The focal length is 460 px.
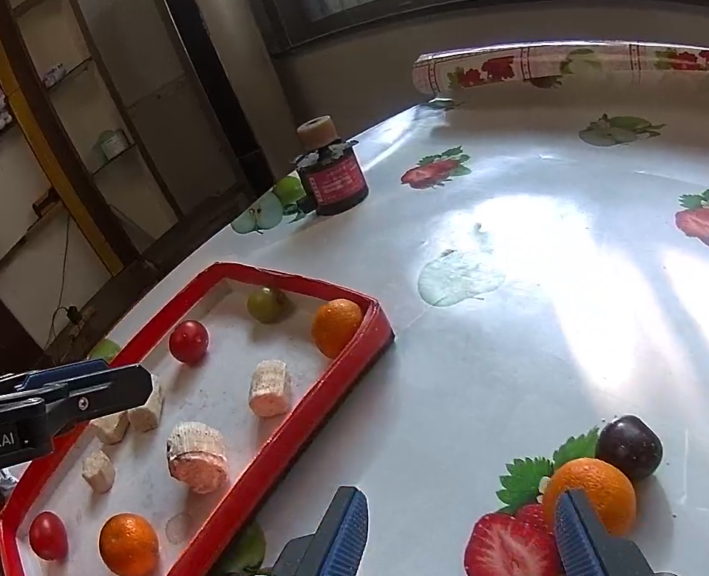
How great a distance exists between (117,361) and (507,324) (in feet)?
0.984

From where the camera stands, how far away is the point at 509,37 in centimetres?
123.0

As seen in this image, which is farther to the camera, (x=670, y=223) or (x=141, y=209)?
(x=141, y=209)

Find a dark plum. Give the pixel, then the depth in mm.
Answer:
(630,446), 140 mm

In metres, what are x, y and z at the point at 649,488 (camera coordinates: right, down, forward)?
(0.117, 0.078, 0.142)

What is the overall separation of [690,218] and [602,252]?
82 mm

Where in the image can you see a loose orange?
(591, 493)

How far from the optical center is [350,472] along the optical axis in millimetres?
209

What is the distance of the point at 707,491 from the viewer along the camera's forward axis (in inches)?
5.04

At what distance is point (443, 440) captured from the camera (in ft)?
0.666

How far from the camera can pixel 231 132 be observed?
1.892 m

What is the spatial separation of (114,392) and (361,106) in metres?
1.892

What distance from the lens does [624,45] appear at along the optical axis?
1.225 feet

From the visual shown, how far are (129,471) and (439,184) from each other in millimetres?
350

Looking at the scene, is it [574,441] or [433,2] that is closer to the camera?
[574,441]

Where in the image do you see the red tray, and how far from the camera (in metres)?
(329, 404), 0.231 metres

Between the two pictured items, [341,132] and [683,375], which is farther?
[341,132]

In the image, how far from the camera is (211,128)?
200.0 cm

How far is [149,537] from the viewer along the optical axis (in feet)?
0.662

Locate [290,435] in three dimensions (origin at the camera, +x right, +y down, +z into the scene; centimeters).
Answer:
(-3.3, 7.0, 21.3)
